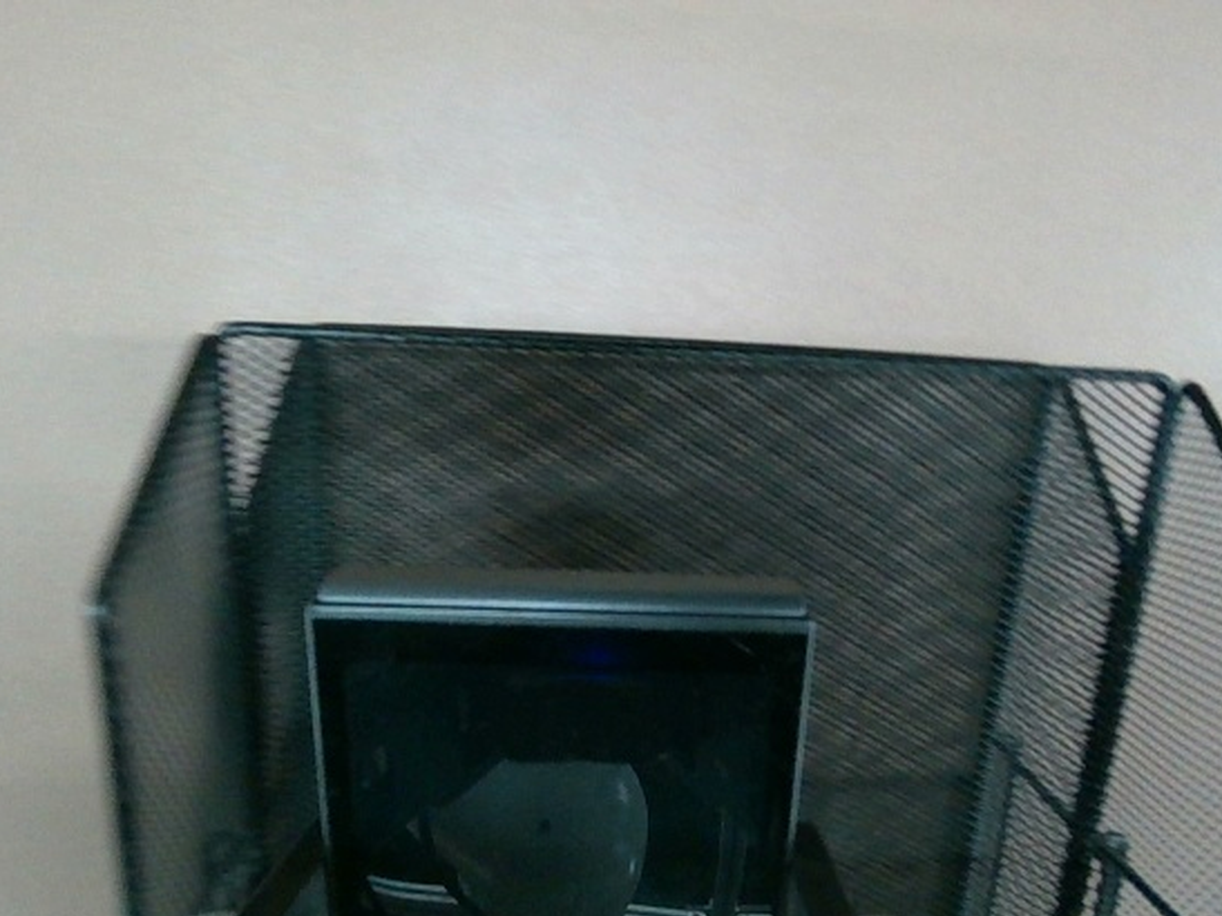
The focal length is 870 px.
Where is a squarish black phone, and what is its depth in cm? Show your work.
Position in the image: (561, 836)
Opposite edges: (323, 816), (794, 820)
Apparent size = √((794 - 323)² + (820 - 816)²) = 471 px
Actual size ≈ 7.2 cm
Distance = focal length × actual size / apparent size = 870 × 7.2 / 471 = 13.3 cm
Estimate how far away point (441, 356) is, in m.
0.269
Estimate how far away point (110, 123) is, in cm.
24.9
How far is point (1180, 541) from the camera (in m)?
0.219
